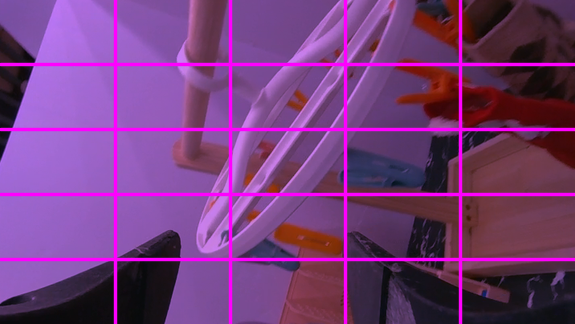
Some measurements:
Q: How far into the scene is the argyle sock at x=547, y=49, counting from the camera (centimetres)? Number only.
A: 28.1
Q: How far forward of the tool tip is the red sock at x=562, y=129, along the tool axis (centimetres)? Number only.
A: 14.4
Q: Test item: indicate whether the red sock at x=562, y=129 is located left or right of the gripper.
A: right
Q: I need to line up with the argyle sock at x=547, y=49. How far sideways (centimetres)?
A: 23.1 right
